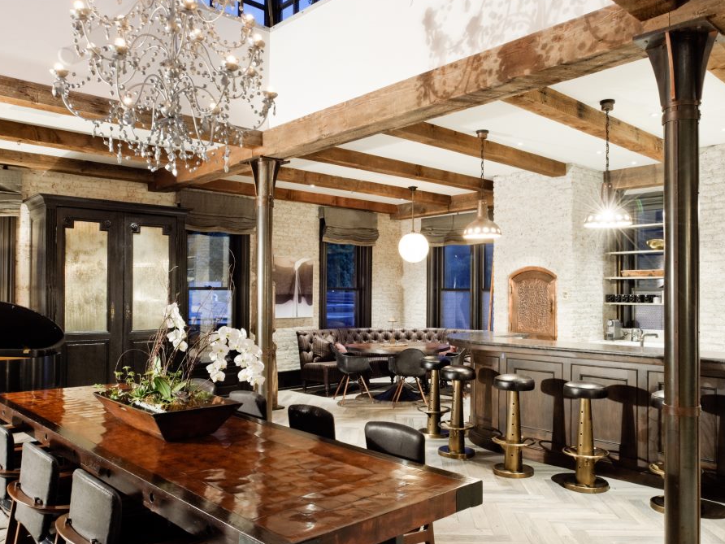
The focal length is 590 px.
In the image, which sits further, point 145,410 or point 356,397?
point 356,397

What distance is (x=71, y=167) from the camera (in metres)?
7.27

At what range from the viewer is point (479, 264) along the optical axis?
1003 centimetres

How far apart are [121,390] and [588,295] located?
5.77 metres

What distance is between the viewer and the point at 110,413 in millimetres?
3549

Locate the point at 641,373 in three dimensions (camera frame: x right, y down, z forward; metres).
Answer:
(2.18, 0.79, 4.54)

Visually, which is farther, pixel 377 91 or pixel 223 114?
pixel 377 91

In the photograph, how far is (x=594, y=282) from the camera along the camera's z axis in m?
7.54

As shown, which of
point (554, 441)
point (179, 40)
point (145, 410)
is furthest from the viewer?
point (554, 441)

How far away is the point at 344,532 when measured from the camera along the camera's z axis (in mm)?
1791

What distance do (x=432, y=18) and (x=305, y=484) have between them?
11.5ft

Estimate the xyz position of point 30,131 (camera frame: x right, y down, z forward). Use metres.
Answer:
(-3.28, -1.39, 6.03)

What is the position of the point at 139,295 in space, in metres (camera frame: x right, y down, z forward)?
(-2.76, 0.30, 7.50)

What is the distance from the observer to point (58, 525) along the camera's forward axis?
2.18 meters

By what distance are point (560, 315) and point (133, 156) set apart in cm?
530

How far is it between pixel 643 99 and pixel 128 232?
19.1 ft

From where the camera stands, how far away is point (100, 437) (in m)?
2.92

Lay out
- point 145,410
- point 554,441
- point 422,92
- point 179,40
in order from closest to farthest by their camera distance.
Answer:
point 145,410 < point 179,40 < point 422,92 < point 554,441

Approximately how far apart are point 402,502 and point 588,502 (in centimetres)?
277

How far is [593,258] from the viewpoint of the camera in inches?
298

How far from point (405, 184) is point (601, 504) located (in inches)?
230

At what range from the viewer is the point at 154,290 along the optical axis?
301 inches
